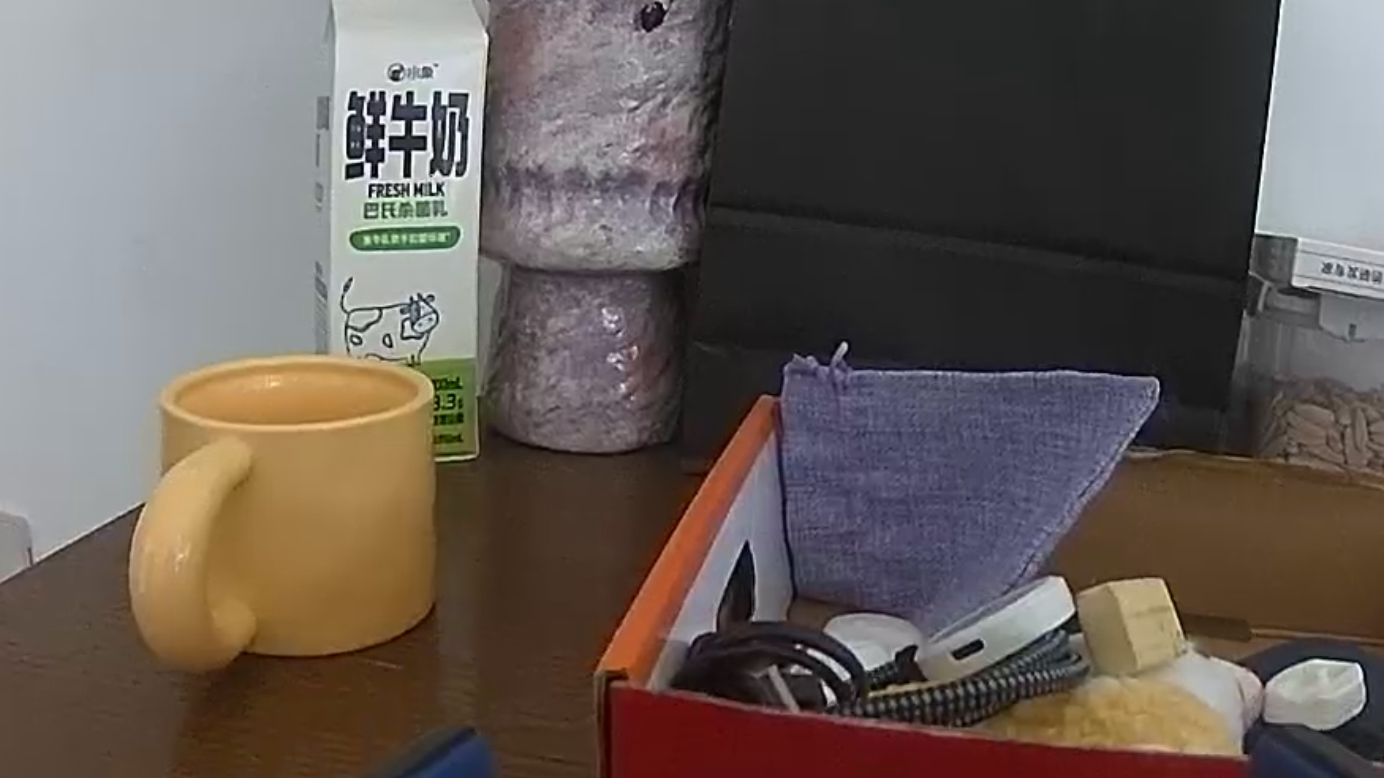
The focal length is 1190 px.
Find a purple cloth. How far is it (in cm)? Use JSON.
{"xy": [927, 490], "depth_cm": 39.2}
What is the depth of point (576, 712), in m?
0.336
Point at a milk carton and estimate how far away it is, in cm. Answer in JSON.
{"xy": [400, 127], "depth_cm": 48.6}
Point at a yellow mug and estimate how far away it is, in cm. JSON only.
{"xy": [287, 525], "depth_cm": 32.4}
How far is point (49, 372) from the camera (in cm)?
70.8
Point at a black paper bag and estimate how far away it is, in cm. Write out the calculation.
Location: (998, 84)
Edges: (722, 119), (1255, 186)
Size in the image = √((1255 − 722)² + (186 − 119)²) = 537 px
True size ≈ 24.8 cm
Depth = focal length × true size / size in the image = 1190 × 24.8 / 537 = 55.0 cm
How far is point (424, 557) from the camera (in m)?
0.374
